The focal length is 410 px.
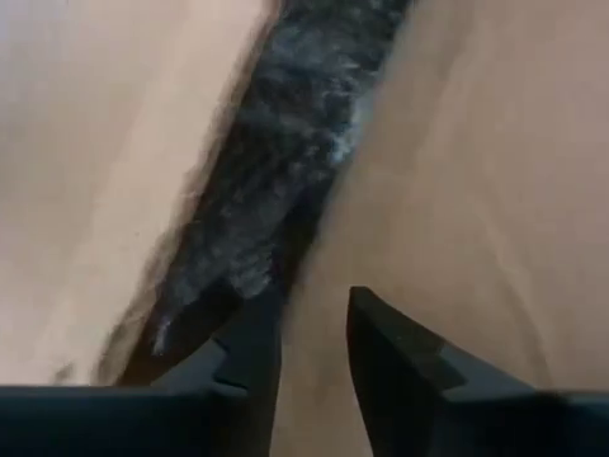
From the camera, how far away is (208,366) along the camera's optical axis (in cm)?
6.3

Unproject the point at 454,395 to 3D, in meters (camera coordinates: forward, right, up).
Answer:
(0.058, 0.020, -0.023)

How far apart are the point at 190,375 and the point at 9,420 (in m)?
0.028

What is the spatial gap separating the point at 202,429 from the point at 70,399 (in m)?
0.011

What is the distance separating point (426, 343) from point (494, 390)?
0.053 feet

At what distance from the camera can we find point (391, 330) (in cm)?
8.0

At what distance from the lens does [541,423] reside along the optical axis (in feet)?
0.135

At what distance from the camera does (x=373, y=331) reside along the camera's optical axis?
83 mm

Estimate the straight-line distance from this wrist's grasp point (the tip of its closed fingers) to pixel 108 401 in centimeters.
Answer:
7.9

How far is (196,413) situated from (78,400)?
0.010m

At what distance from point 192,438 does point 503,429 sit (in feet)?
0.111

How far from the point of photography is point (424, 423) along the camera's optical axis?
64 mm

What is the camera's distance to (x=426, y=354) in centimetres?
7.0

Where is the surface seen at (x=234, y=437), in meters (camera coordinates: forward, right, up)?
(0.045, -0.008, -0.023)

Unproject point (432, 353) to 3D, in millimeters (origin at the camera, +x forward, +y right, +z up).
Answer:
(70, 21, -21)

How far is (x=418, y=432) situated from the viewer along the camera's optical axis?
0.066 metres

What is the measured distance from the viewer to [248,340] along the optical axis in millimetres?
72

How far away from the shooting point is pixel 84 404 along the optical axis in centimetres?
3.3

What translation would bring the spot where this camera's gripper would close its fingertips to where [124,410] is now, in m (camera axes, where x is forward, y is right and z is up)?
(-0.076, -0.017, 0.004)
